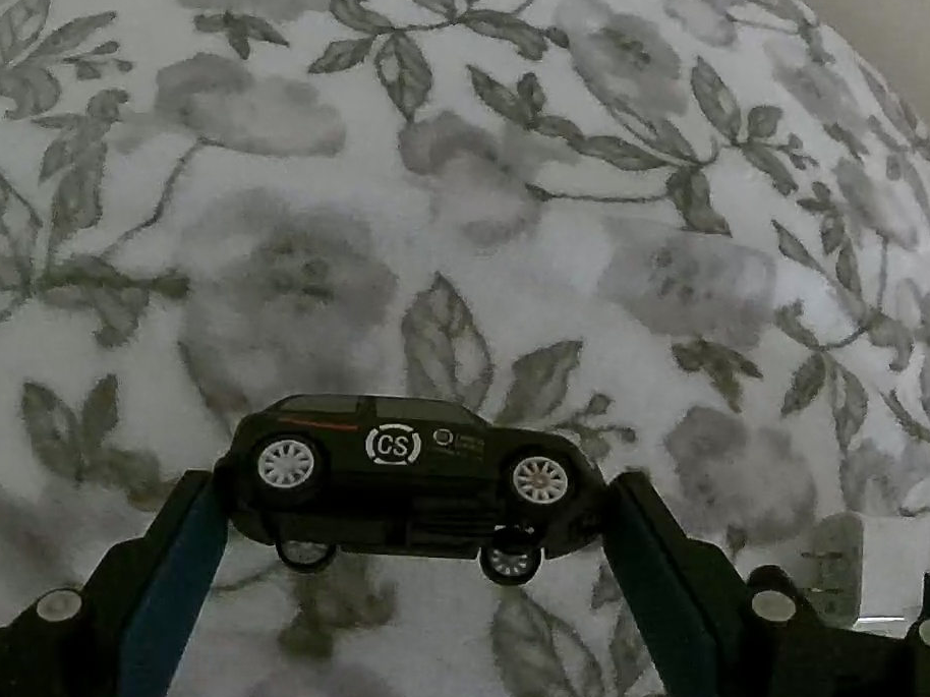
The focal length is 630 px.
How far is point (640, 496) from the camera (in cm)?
10.2
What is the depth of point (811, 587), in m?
0.169
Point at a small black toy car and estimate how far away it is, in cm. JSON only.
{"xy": [392, 475], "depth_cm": 10.3}
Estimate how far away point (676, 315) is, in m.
0.198
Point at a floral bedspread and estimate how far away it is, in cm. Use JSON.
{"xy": [217, 71], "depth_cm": 20.1}
